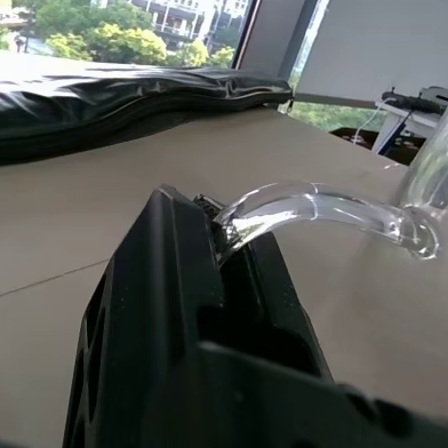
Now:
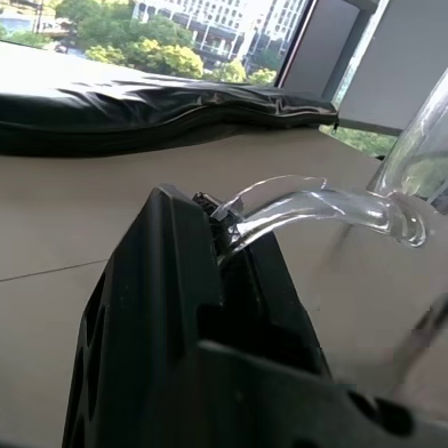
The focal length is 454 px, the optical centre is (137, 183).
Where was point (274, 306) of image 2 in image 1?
on the gripper
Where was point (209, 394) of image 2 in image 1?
on the gripper
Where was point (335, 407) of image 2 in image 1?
on the gripper
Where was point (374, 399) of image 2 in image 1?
on the gripper
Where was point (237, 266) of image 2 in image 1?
on the gripper
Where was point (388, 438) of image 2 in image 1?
on the gripper
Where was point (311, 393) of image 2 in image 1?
on the gripper
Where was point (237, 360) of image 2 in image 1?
on the gripper
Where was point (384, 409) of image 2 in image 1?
on the gripper
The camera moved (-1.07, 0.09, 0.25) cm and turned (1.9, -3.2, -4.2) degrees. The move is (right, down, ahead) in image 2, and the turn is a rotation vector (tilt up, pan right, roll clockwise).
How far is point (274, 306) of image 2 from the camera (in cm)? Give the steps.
Match in image 1: it moves with the camera, so can't triangulate
Estimated depth ~ 6.7 cm
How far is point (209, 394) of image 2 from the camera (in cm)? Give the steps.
Match in image 1: it moves with the camera, so can't triangulate
Estimated depth ~ 4.7 cm
